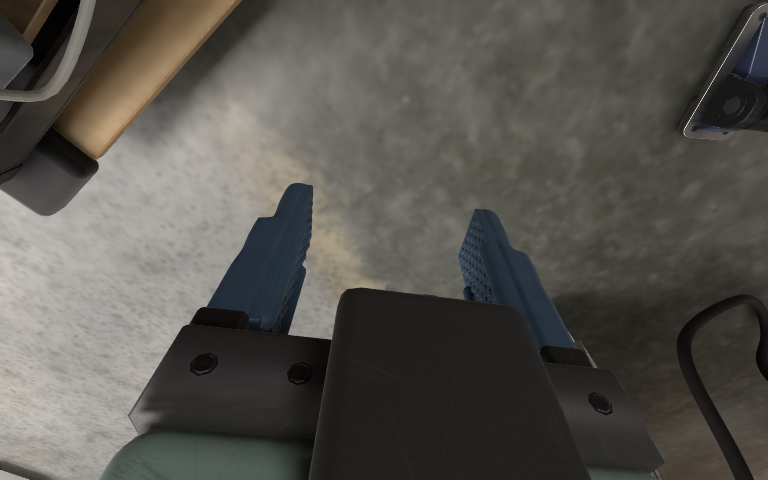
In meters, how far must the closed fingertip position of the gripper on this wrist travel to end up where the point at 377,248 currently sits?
0.500

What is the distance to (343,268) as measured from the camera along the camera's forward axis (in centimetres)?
68.9

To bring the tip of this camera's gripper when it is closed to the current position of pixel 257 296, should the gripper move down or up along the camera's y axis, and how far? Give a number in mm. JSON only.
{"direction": "down", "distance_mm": 23}

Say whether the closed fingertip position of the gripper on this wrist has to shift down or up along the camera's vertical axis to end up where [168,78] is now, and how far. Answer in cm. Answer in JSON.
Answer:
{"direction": "up", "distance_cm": 16.7}

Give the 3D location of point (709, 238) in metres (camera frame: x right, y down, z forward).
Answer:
(0.587, -0.003, 0.622)

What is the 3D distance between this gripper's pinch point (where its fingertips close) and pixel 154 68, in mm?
360

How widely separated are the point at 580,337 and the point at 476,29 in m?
0.685

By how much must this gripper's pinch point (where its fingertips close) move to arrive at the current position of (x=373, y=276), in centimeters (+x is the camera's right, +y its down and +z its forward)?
(-2.4, 8.2, 54.1)

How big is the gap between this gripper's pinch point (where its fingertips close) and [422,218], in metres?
0.463

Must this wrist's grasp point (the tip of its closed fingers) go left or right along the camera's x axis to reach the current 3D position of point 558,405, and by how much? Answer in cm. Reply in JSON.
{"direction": "right", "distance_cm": 2.0}

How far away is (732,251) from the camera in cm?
63.7

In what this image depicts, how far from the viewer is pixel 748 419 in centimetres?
96.4

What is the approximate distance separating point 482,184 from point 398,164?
14.4 cm

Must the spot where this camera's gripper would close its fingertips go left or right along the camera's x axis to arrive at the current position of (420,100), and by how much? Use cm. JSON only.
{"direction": "right", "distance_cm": 5.0}

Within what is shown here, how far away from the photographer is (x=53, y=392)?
0.993 metres

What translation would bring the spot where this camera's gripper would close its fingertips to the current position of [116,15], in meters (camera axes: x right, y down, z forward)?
(-0.225, -0.178, 0.128)

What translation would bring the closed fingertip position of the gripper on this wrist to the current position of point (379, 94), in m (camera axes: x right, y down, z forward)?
(-0.009, -0.202, 0.339)

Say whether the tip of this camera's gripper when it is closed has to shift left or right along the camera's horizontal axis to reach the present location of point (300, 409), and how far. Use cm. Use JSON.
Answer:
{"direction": "left", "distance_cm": 1.8}

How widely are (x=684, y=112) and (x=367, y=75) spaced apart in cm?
45.5

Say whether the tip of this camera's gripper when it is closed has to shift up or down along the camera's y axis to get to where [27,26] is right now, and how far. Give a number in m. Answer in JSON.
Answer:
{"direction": "up", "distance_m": 0.145}
